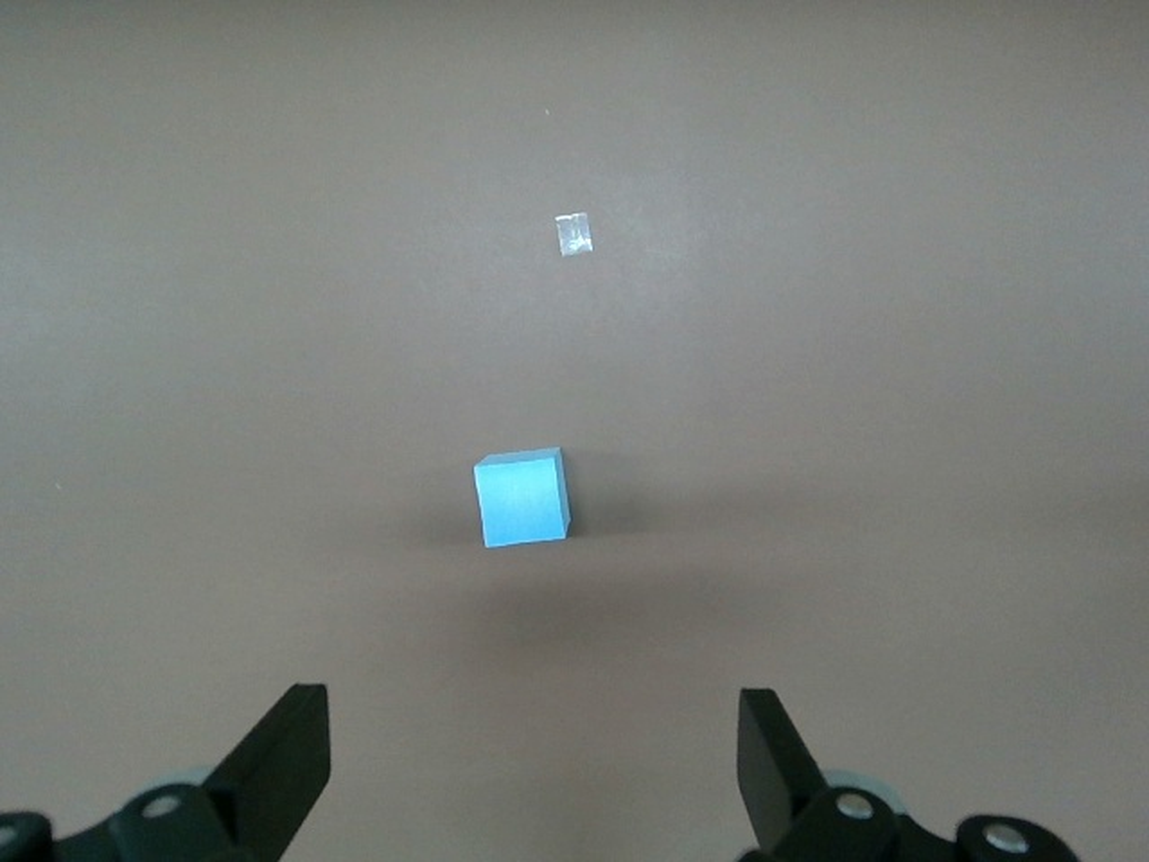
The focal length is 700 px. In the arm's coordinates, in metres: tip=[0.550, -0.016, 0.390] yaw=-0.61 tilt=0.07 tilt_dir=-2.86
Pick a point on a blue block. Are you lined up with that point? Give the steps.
Blue block: at (521, 485)
Spot straight below the gripper: (590, 444)
Offset right in the image ≈ -0.046 m
Offset up in the image ≈ -0.018 m
Image right, in the arm's axes = (cos(yaw), sin(yaw)) = (cos(-0.61), sin(-0.61)) = (0.820, -0.573)
Image up, in the arm's axes = (-sin(yaw), cos(yaw)) = (0.573, 0.820)
Move = offset right × image right + offset up × image up = -0.046 × (0.820, -0.573) + (-0.018) × (0.573, 0.820) = (-0.048, 0.012) m
Goal = tip + move = (0.550, -0.016) + (-0.048, 0.012) = (0.502, -0.004) m
Length of the move = √((-0.048)² + 0.012²) = 0.049 m
Lined up (within 0.02 m)? 0.049 ≥ 0.02, so no
